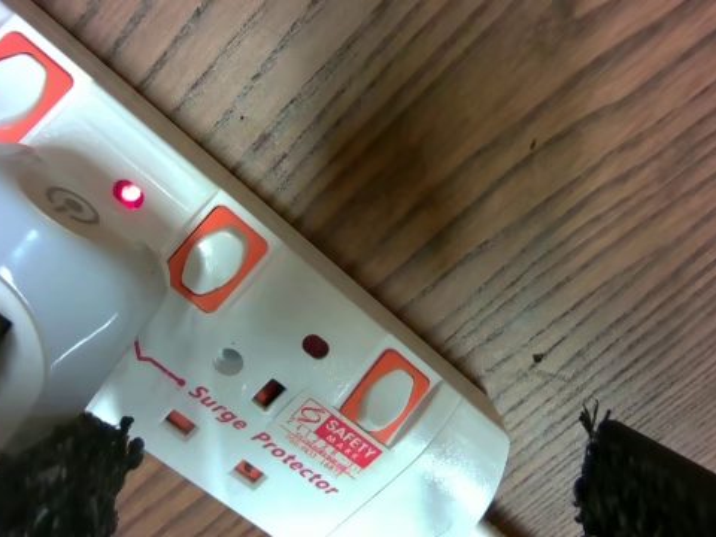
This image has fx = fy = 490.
In the pointing direction, the distance still to close between the jaws and the socket @ (x=279, y=305) is 2.9 cm.
The planar move that aligns the end effector with the socket @ (x=279, y=305) is 1.8 cm left and 1.5 cm up.
